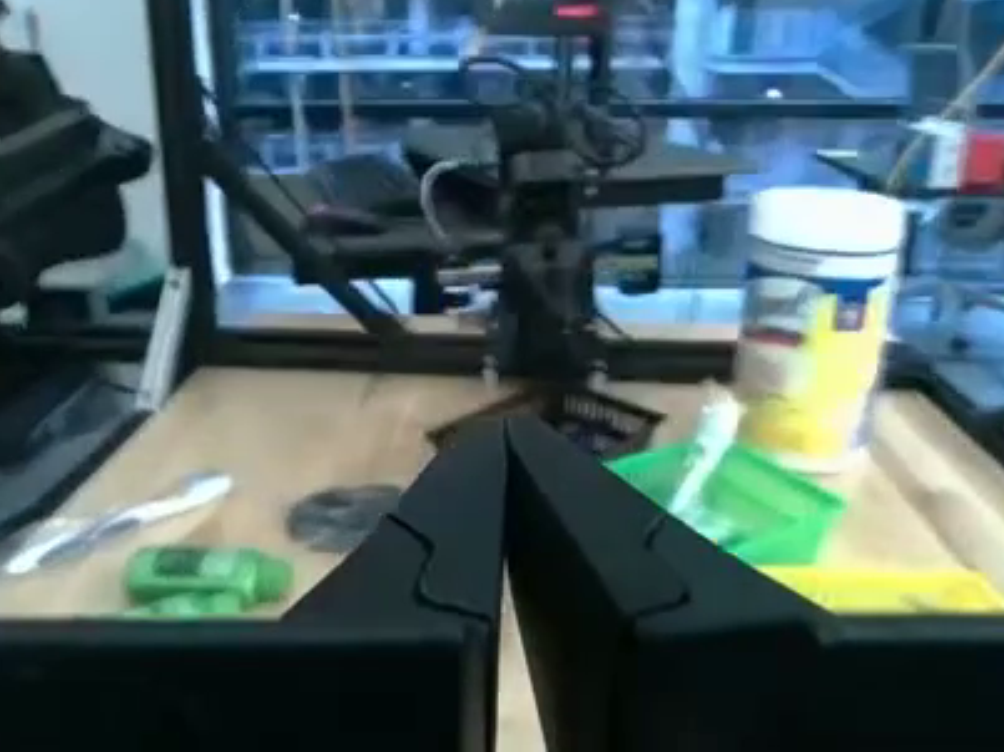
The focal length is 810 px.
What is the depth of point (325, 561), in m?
0.539
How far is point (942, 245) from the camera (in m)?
3.514
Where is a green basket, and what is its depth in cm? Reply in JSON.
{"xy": [781, 511], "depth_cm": 53.4}
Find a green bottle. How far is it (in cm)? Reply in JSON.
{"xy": [165, 568], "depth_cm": 49.4}
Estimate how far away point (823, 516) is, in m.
0.494
